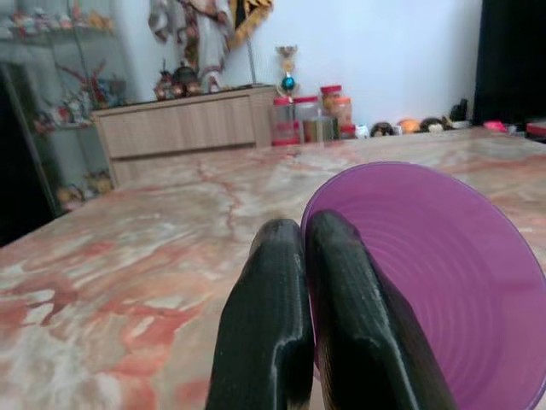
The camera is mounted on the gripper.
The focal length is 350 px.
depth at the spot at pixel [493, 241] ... 11.2 cm
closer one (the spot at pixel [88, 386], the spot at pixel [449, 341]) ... the spot at pixel [449, 341]
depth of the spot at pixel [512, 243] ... 10.8 cm
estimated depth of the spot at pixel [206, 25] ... 138.9 cm
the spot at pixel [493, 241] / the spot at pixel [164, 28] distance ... 158.0 cm
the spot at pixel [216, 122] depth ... 119.8 cm
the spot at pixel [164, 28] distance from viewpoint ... 140.6 cm
